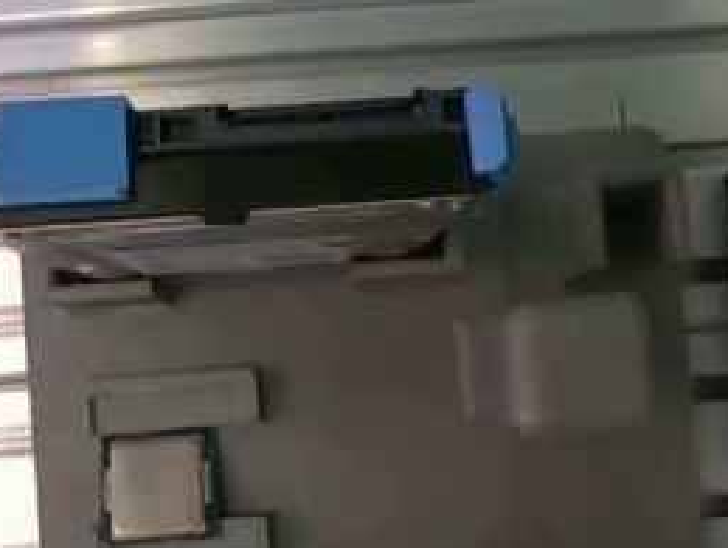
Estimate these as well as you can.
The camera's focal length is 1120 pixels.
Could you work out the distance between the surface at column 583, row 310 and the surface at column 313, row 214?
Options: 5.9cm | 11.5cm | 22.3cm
5.9cm

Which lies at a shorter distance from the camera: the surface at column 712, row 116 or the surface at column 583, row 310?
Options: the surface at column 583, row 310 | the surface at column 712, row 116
the surface at column 583, row 310

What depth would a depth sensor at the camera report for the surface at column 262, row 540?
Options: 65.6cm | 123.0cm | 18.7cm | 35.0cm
35.0cm

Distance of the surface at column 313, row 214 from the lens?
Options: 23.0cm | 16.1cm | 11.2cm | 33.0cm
23.0cm

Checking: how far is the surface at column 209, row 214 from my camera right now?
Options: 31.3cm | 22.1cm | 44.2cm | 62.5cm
22.1cm

